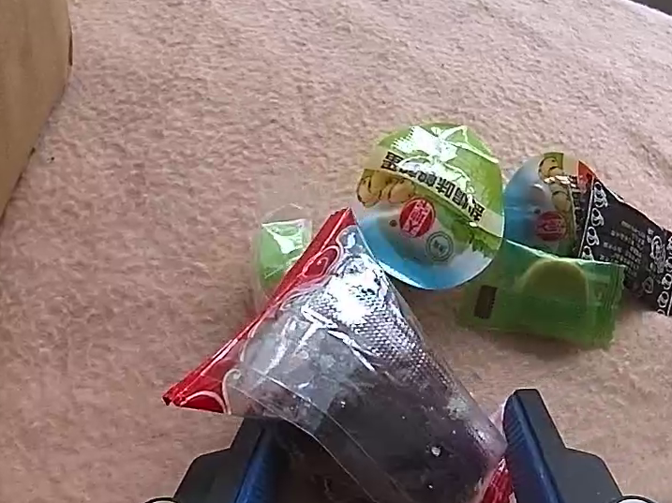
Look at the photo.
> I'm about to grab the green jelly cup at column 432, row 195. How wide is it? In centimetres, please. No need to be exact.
around 4 centimetres
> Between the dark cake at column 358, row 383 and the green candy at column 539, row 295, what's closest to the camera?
the dark cake
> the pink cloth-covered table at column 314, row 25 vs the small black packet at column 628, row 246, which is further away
the pink cloth-covered table
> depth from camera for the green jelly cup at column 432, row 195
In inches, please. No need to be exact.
around 6 inches
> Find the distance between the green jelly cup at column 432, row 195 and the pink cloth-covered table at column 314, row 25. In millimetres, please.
around 90 millimetres
